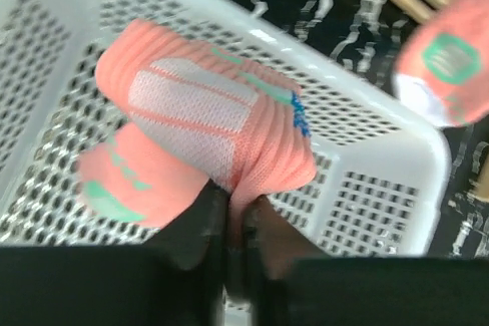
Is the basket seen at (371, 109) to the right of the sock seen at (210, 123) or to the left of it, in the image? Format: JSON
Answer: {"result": "right"}
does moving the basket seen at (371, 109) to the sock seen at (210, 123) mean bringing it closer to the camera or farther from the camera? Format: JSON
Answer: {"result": "closer"}
